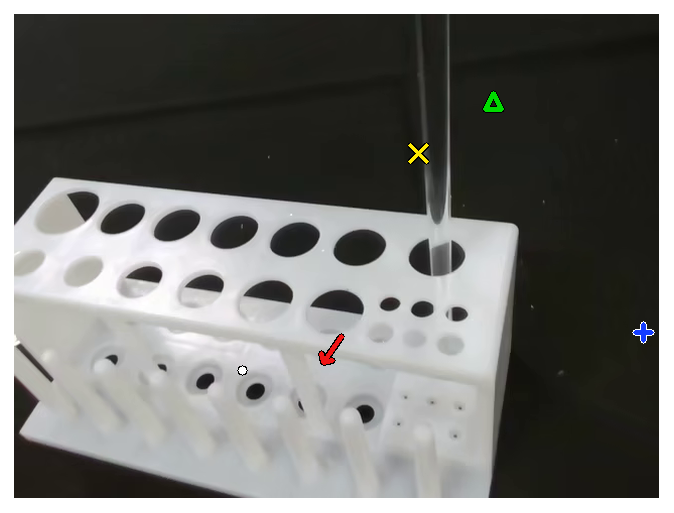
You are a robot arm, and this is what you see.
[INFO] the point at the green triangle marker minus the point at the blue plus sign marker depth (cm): 13.5
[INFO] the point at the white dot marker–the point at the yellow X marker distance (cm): 19.1
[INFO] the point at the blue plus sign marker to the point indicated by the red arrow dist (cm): 15.7
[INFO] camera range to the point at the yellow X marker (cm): 41.5
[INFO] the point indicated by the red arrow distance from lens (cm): 30.9
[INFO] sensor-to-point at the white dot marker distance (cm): 31.8
